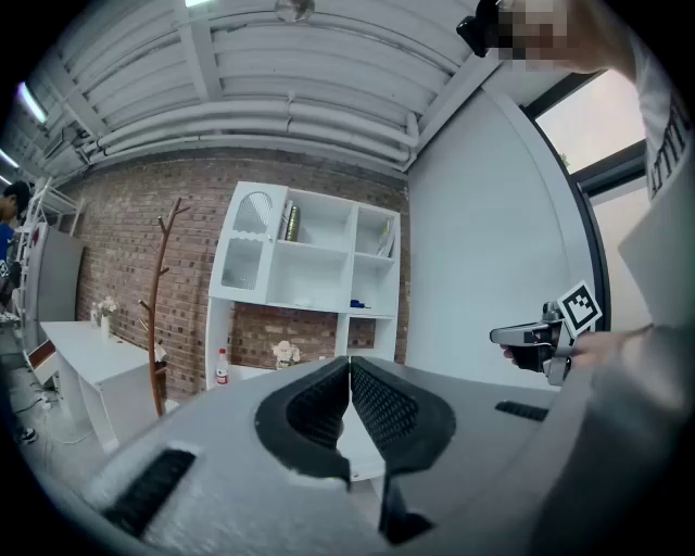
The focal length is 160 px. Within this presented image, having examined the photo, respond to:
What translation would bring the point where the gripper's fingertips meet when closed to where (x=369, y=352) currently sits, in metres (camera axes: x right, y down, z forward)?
(0.146, 0.456, 0.936)

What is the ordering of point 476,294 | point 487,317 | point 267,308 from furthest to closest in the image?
1. point 267,308
2. point 476,294
3. point 487,317

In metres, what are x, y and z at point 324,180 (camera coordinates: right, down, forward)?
(-0.193, -0.816, 1.261)

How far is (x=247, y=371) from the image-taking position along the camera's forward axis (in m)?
0.856

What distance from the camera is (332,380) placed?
86mm

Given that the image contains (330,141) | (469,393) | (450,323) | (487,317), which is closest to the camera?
(469,393)

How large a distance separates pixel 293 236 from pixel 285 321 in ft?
1.851

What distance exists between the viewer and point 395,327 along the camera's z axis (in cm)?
89.6

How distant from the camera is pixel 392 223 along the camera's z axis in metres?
0.990

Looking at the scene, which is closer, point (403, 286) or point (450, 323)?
point (450, 323)

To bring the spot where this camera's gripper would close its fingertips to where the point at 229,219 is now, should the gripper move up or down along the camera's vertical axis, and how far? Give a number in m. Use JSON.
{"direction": "up", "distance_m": 0.353}

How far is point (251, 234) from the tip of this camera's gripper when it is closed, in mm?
845

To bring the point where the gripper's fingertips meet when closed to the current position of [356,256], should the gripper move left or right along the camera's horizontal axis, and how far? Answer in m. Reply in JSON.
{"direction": "right", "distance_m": 0.047}

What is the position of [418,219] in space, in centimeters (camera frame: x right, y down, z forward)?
(62.4, -50.1, 132.0)

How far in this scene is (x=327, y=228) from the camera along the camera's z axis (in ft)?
3.654

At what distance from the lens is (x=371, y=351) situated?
106.1 centimetres

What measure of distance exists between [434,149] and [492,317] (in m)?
1.422

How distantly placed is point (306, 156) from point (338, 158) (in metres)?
0.290

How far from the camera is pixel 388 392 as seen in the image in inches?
2.62

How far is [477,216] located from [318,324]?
1219 millimetres

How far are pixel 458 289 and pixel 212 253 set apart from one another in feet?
5.413

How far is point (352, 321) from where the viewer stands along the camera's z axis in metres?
1.151

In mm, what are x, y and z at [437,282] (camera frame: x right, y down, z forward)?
(626, 39, 1057)

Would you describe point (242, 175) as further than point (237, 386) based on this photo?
Yes

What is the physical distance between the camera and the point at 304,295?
102.0 centimetres

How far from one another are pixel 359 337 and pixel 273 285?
70.2cm

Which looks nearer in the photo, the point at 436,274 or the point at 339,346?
the point at 339,346
